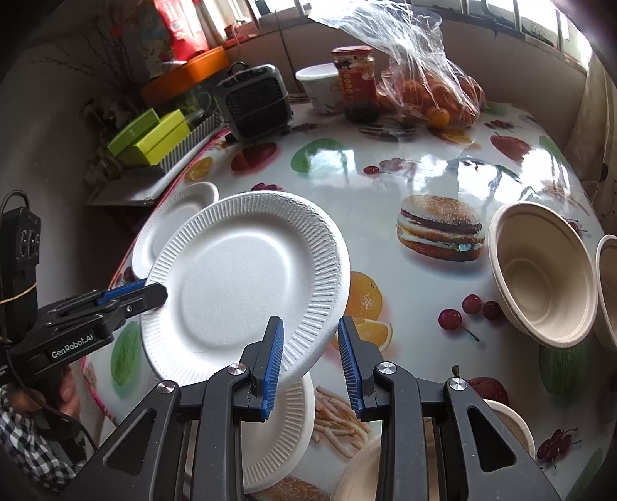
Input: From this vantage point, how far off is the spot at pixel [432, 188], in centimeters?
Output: 23.6 centimeters.
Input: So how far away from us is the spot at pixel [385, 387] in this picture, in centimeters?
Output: 7.1 centimeters.
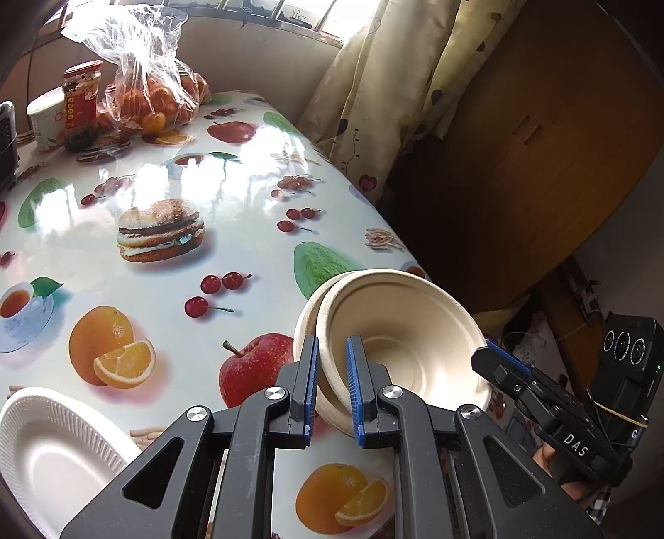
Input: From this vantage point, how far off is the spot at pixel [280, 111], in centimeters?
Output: 63.4 centimeters.
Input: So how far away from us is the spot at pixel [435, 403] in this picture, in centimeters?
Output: 15.8 centimeters.
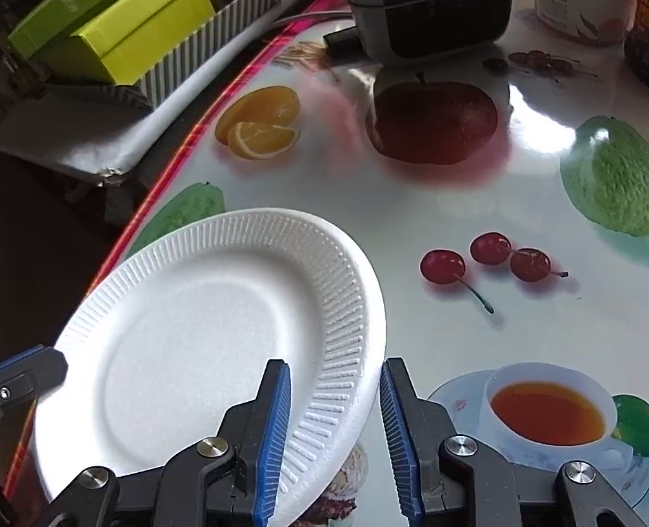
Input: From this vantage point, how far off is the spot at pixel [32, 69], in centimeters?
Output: 49.8 centimeters.
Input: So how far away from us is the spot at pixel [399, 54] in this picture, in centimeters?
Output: 23.5 centimeters.
